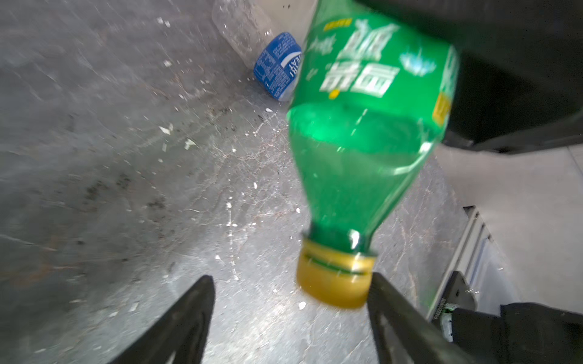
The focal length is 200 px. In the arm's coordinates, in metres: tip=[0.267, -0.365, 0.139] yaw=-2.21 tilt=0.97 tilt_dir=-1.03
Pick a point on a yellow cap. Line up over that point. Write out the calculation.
Yellow cap: at (335, 274)
Where the gripper would land: (289, 289)
Error right in the image ≈ 0.002 m
Error up in the image ≈ 0.007 m
Image right, in the arm's axes = (cos(yaw), sin(yaw)) = (cos(-2.21), sin(-2.21)) = (-0.597, -0.803)
Image up, in the arm's axes = (-sin(yaw), cos(yaw)) = (0.803, -0.597)
Move = error right × image right + error up × image up = 0.002 × (-0.597, -0.803) + 0.007 × (0.803, -0.597) = (0.004, -0.006) m
Goal = tip + move = (0.267, -0.365) + (0.004, -0.006) = (0.271, -0.371) m
Length of the move = √(0.004² + (-0.006)²) = 0.007 m
Already lined up (within 0.02 m)? 0.007 < 0.02, so yes
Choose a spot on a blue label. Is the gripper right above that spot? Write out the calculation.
Blue label: at (276, 69)
Where the gripper would land: (289, 289)
Error right in the image ≈ 0.020 m (measured in the arm's xy plane; from this camera angle, the point appears left of the landing spot)
Error up in the image ≈ 0.207 m
Image right, in the arm's axes = (cos(yaw), sin(yaw)) = (cos(-2.21), sin(-2.21)) = (-0.597, -0.803)
Image up, in the arm's axes = (-sin(yaw), cos(yaw)) = (0.803, -0.597)
Move = error right × image right + error up × image up = 0.020 × (-0.597, -0.803) + 0.207 × (0.803, -0.597) = (0.154, -0.140) m
Goal = tip + move = (0.267, -0.365) + (0.154, -0.140) = (0.421, -0.505) m
Length of the move = √(0.154² + (-0.140)²) = 0.208 m
Lined up (within 0.02 m)? 0.208 ≥ 0.02, so no
